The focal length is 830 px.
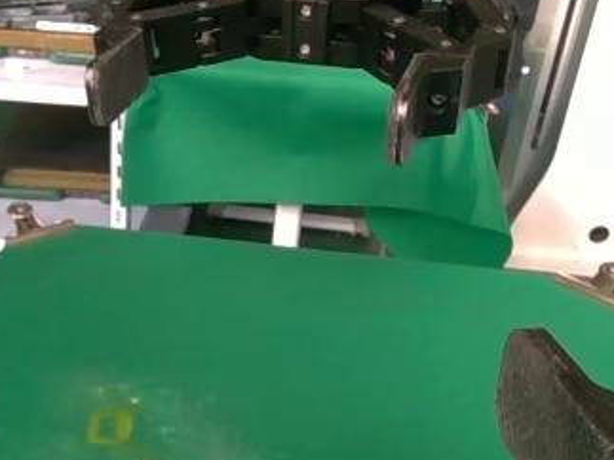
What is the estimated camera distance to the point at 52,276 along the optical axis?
0.721 meters

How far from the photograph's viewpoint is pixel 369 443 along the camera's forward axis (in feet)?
1.928

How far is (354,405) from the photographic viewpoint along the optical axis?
24.53 inches

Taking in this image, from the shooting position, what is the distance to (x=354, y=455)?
57.4 centimetres

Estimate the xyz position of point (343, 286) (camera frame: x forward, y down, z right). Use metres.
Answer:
(0.787, 0.053, 0.031)

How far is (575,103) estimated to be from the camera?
147.7cm

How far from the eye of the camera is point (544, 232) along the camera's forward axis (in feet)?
5.190

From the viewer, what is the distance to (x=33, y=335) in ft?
2.090

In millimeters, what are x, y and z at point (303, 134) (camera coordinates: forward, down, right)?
(1224, -137, -11)

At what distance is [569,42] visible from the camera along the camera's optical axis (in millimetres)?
1371

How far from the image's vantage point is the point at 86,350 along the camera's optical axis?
629 mm

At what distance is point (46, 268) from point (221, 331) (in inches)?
7.11

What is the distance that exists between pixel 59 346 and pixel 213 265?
19.6 cm

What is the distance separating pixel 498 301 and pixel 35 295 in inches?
16.73

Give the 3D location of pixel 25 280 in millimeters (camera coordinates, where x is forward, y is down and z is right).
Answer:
(710, 44, -251)
